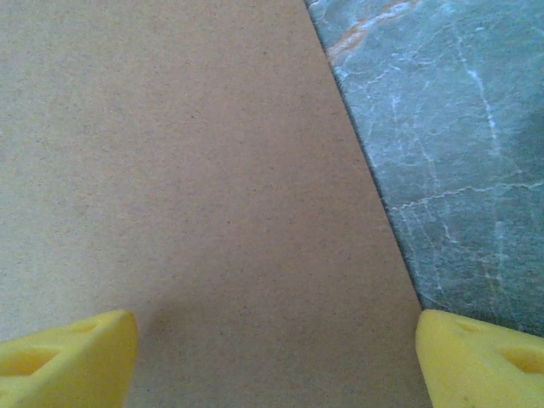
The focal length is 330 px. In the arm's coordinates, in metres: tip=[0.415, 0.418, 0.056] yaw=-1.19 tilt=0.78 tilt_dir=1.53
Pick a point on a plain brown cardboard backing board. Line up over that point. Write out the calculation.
Plain brown cardboard backing board: pixel (189, 189)
Where the gripper would land: (306, 308)
Offset right in the image ≈ -0.042 m
Offset up in the image ≈ 0.035 m
Image right, in the arm's axes = (cos(yaw), sin(yaw)) = (cos(-1.19), sin(-1.19)) = (0.372, -0.928)
Image up, in the arm's axes = (-sin(yaw), cos(yaw)) = (0.928, 0.372)
Move = offset right × image right + offset up × image up = -0.042 × (0.372, -0.928) + 0.035 × (0.928, 0.372) = (0.017, 0.052) m
Target = tip + move = (0.415, 0.418) + (0.017, 0.052) = (0.432, 0.470) m
Distance to move = √(0.017² + 0.052²) = 0.055 m
Lined up before moving (within 0.02 m)? 0.055 ≥ 0.02, so no
